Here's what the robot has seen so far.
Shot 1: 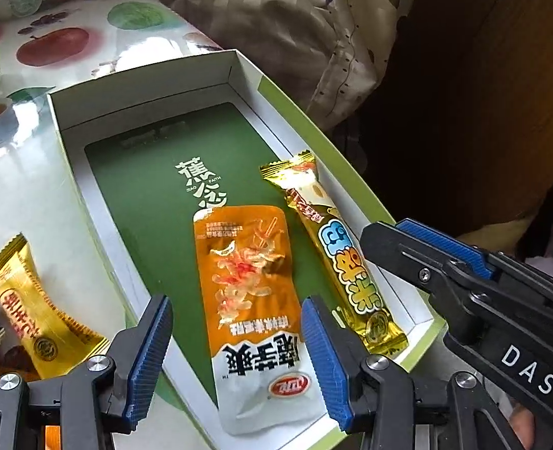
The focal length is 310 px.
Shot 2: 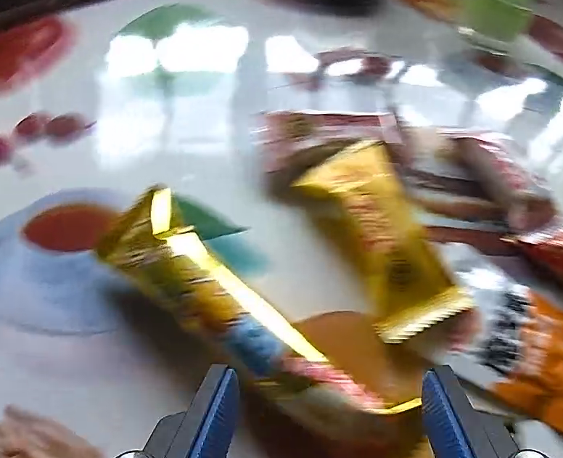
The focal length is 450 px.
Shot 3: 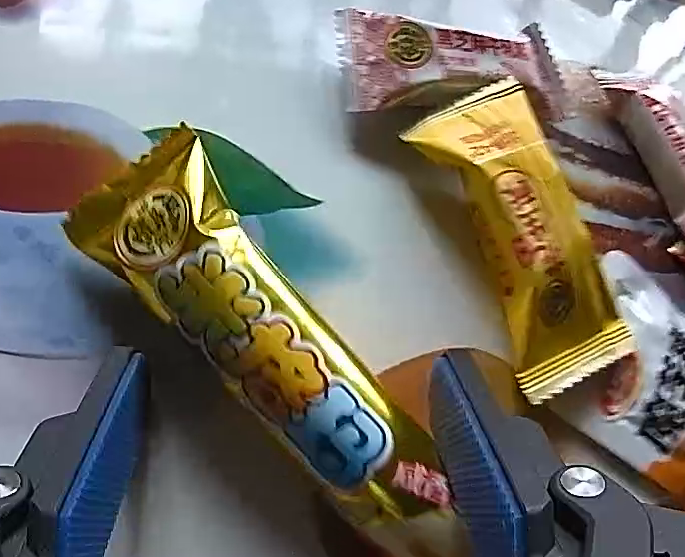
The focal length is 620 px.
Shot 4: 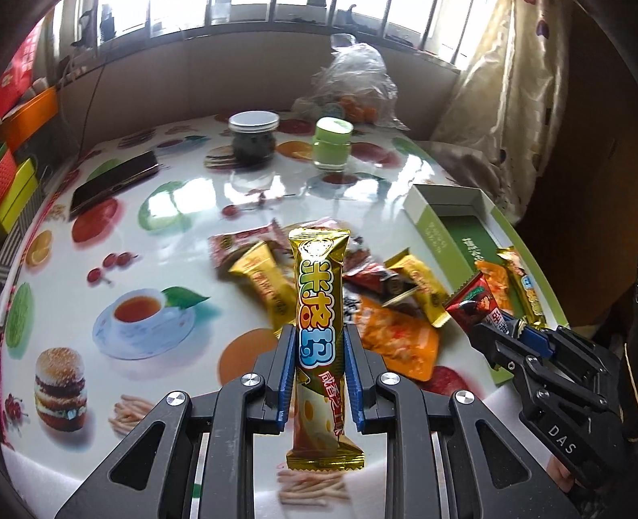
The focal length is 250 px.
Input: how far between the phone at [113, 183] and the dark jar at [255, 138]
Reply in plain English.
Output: ~8.8 inches
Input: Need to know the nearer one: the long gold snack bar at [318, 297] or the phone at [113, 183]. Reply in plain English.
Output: the long gold snack bar
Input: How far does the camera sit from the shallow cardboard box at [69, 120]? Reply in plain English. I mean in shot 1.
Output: Estimated at 6.6 inches.
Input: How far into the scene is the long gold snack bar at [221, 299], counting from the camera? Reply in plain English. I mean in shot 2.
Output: Its depth is about 5.4 inches.
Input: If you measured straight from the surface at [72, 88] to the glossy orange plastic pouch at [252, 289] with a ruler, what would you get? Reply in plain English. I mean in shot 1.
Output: About 6.5 inches apart.
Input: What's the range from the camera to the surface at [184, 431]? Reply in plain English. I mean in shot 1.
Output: The surface at [184, 431] sits about 4.8 inches away.
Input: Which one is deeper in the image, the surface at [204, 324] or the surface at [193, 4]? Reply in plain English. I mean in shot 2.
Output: the surface at [193, 4]
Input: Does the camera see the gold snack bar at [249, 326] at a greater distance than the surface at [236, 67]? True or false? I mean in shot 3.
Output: False.
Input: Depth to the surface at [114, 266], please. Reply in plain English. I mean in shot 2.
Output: The surface at [114, 266] sits about 6.1 inches away.
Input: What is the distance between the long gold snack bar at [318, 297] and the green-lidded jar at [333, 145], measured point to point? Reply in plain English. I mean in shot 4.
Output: approx 10.2 inches
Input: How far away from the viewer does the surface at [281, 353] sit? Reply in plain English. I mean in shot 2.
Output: 5.1 inches from the camera.
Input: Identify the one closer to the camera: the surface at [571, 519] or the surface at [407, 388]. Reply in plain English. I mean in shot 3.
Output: The nearer one is the surface at [571, 519].
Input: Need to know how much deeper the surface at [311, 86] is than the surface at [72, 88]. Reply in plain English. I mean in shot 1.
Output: About 14.9 inches further away.
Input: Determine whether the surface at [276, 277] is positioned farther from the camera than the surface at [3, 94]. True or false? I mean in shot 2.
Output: False.
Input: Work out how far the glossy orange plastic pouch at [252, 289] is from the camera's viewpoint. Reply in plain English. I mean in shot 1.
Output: The depth is 6.2 inches.
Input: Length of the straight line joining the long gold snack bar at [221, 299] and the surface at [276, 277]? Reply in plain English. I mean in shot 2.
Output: It comes to 1.4 inches.
